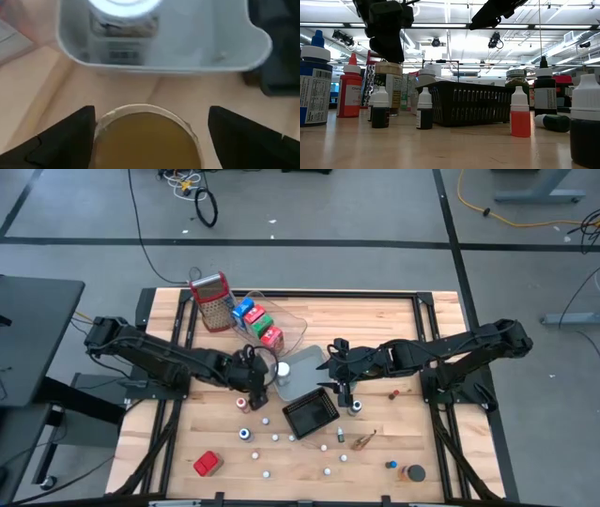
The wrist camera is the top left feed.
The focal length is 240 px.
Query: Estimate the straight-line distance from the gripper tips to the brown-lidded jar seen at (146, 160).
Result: 0.020 meters
